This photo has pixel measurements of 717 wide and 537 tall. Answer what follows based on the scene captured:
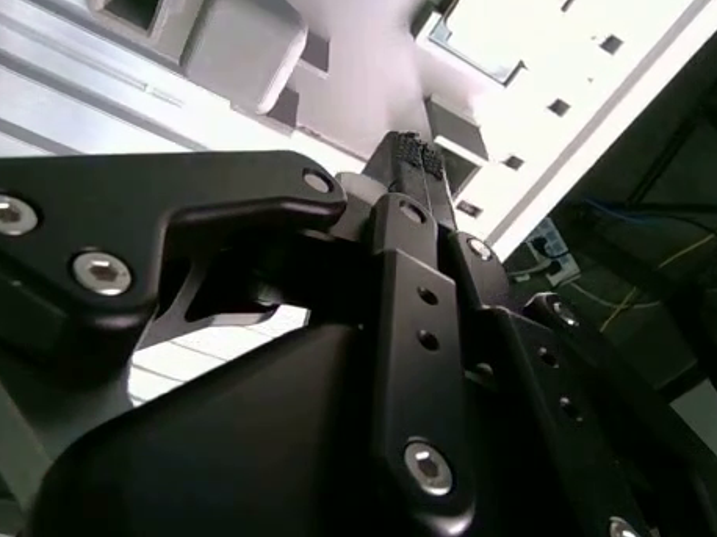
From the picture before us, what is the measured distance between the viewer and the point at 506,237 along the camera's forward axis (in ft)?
1.32

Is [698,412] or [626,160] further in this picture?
[698,412]

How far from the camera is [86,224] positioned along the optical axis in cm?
8.0

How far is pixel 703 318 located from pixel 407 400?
1749 millimetres

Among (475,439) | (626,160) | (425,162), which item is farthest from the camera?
(626,160)

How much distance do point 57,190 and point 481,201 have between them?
32.3 cm

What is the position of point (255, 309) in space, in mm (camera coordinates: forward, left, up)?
(115, 19, -8)

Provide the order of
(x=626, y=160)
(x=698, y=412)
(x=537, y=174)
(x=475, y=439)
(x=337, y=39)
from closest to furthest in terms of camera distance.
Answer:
(x=475, y=439)
(x=337, y=39)
(x=537, y=174)
(x=626, y=160)
(x=698, y=412)

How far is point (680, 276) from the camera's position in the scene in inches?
58.73

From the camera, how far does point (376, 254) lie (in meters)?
0.11

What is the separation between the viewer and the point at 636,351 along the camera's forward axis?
1.66 meters

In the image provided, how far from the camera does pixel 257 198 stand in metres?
0.10

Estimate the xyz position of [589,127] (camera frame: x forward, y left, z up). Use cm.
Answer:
(35.6, -13.2, 8.0)

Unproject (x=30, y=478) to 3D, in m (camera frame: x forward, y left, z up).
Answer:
(0.067, 0.036, -0.023)

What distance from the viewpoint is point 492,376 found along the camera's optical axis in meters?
0.10

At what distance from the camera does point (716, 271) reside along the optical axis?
1486 millimetres

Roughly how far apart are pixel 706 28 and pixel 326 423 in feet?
1.10

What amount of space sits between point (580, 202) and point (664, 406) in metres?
1.31

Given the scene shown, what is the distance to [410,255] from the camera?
109 millimetres

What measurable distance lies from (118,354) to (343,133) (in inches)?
11.16

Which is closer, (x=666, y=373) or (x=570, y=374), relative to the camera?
(x=570, y=374)

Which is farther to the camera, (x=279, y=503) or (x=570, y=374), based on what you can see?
(x=570, y=374)

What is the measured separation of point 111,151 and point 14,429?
1.030 feet
